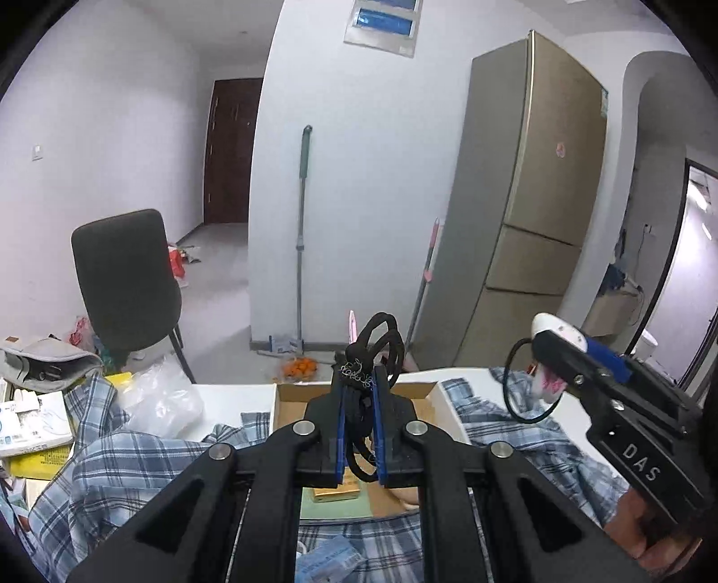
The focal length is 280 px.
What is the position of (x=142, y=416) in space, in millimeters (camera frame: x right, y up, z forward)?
(-253, -133, 228)

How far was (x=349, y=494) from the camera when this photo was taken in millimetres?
246

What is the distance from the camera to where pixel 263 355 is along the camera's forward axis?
1.496 m

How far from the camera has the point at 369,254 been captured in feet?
4.399

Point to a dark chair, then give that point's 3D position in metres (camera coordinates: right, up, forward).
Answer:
(126,283), at (-0.756, 0.064, 0.658)

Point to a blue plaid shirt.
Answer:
(121, 467)

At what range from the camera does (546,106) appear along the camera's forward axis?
1.987 ft

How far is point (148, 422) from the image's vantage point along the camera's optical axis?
8.96 inches

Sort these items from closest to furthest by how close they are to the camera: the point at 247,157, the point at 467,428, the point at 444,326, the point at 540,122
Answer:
the point at 467,428, the point at 540,122, the point at 444,326, the point at 247,157

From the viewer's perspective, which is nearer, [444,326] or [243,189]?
[444,326]

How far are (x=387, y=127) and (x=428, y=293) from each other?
896mm

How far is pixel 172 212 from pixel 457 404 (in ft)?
10.510

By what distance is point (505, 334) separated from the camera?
1094mm

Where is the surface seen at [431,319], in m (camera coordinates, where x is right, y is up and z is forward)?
(0.388, -0.090, 1.450)

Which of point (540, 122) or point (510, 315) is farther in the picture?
point (510, 315)

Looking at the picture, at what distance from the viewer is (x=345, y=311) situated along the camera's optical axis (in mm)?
1480

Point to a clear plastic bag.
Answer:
(162, 399)

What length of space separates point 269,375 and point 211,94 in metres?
3.695

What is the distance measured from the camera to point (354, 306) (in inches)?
57.95

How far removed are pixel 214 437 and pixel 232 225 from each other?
3854mm
